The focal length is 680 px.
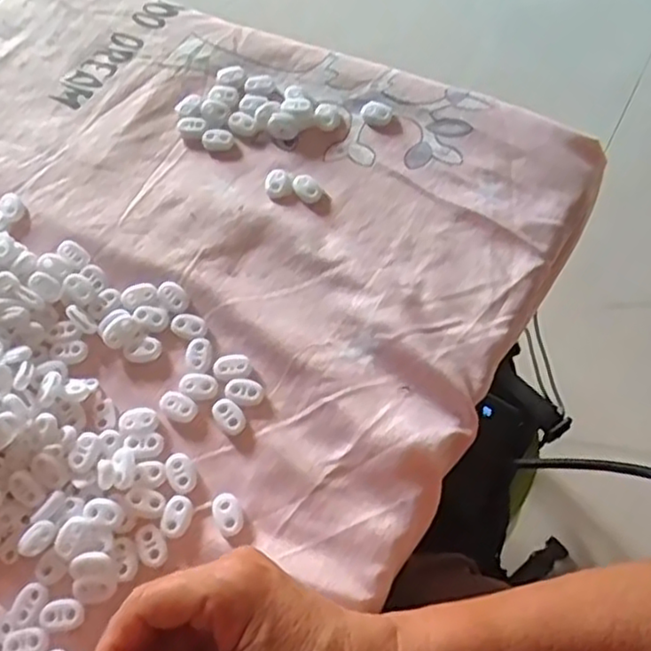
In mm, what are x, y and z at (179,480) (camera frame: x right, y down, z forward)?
(-80, 85, 376)

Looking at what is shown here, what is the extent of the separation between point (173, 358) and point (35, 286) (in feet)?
0.322

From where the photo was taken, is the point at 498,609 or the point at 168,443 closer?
the point at 498,609

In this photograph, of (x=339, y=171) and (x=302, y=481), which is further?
(x=339, y=171)

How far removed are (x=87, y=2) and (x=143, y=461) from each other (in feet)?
1.245

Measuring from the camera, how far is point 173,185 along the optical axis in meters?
0.464

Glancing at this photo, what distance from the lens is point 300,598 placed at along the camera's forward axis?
0.976ft

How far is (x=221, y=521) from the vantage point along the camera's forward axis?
14.35 inches

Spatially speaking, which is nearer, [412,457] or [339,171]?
[412,457]

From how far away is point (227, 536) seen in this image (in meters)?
0.362

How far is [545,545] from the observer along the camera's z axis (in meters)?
0.817

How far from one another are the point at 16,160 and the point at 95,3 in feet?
0.515

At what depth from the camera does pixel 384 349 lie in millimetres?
404

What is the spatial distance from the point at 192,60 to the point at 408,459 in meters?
0.337

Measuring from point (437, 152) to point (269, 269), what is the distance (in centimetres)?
14.3

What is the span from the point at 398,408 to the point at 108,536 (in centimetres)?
17.2

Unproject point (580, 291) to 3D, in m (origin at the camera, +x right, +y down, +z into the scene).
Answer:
(0.243, -0.033, 0.651)

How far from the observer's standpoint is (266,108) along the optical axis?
48.0 cm

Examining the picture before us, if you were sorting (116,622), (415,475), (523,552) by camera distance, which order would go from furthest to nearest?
1. (523,552)
2. (415,475)
3. (116,622)

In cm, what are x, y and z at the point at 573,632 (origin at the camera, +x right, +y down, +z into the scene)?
(11.3, 14.0, 31.1)

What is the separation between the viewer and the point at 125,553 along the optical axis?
14.10 inches

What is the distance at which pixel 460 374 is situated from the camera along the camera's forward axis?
0.394 metres

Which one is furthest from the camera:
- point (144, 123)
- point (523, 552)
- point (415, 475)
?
point (523, 552)
